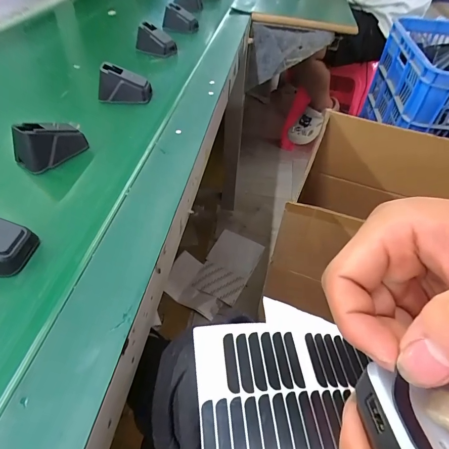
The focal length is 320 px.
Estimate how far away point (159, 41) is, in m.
0.551
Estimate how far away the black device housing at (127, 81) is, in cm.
43.6
